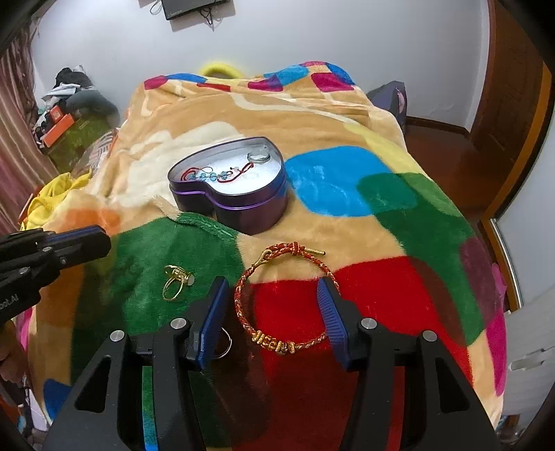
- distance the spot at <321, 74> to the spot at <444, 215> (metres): 0.591
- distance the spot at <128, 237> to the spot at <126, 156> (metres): 0.189
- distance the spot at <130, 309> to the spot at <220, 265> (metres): 0.076
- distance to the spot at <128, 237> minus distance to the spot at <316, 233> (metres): 0.028
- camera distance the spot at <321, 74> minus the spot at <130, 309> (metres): 0.396
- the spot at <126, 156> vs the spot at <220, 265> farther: spot at <126, 156>
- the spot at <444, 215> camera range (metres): 0.149
